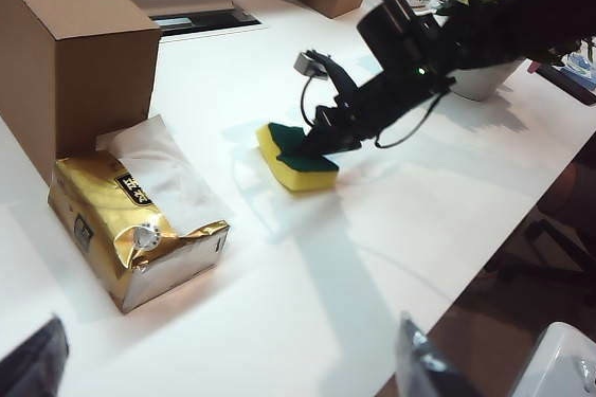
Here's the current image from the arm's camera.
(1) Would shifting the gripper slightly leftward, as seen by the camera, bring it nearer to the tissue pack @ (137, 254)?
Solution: Yes
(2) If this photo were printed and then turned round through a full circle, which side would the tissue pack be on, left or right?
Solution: Left
